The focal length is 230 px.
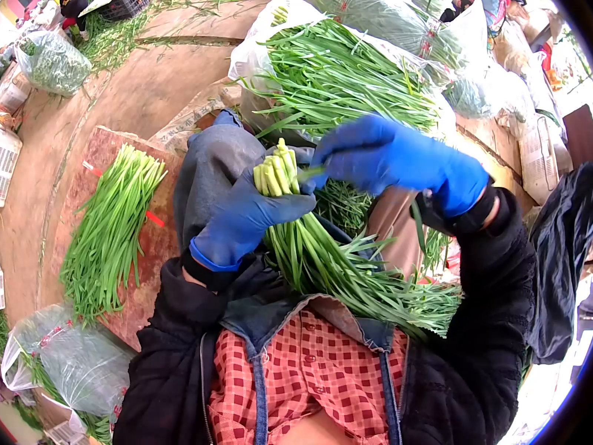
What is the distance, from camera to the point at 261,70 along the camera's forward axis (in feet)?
1.29

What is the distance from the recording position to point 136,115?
745 mm

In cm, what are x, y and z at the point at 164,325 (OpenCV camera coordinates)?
(-16.0, 13.2, 22.9)

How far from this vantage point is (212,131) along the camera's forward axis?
0.33 m

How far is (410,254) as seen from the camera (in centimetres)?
39.3

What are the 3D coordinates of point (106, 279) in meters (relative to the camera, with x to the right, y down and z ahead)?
(-0.409, 0.134, 0.358)

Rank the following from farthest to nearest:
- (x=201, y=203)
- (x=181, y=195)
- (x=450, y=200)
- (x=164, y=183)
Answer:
(x=164, y=183), (x=181, y=195), (x=201, y=203), (x=450, y=200)

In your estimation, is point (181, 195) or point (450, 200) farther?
point (181, 195)

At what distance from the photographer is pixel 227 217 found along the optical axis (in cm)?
22.1

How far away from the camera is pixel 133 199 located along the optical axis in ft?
1.20

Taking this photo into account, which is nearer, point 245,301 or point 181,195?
point 245,301

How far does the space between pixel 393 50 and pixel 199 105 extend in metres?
0.74

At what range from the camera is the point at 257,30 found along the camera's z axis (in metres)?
0.38

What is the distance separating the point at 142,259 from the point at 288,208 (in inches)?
15.13

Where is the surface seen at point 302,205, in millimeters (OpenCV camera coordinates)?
(6, -16, 225)

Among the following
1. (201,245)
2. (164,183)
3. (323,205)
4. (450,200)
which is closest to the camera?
(450,200)

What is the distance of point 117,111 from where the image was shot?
2.419 feet

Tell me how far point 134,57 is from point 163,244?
120.7 centimetres

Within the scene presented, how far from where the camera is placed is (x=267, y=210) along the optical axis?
0.22 metres

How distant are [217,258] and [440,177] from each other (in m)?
0.23

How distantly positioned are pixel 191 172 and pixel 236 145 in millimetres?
87

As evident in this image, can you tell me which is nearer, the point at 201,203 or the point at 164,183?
the point at 201,203

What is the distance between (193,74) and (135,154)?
27.48 inches
